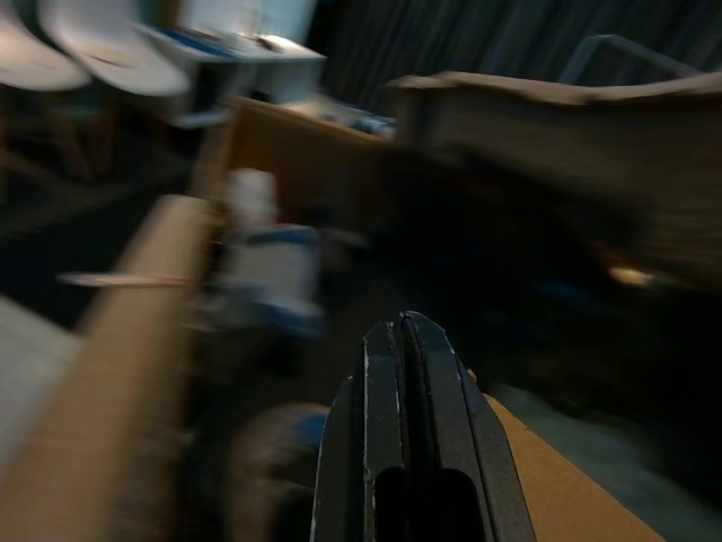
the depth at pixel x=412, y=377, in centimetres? Roughly 8.1 centimetres.
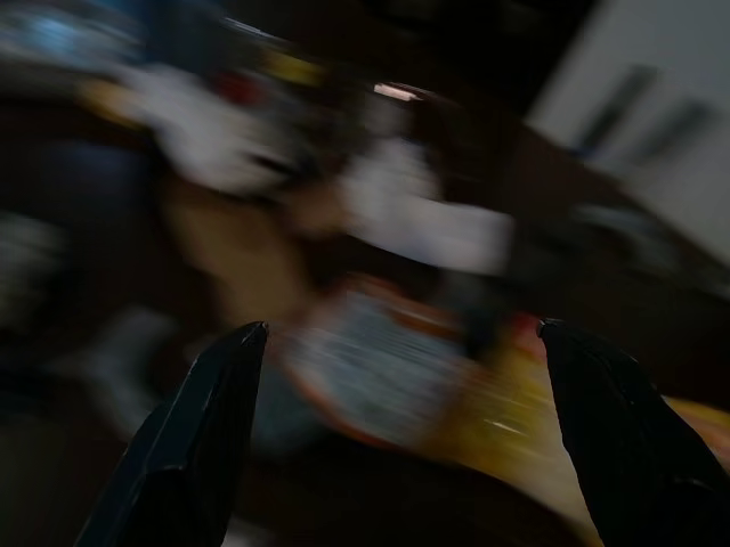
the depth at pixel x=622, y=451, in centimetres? Roughly 7.5 centimetres.
